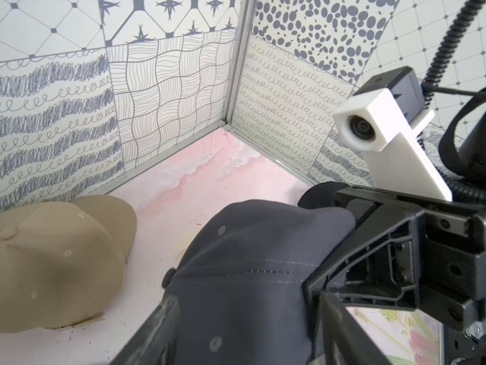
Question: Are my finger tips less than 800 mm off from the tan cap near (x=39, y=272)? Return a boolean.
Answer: true

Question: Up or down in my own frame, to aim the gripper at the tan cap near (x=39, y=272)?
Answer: down

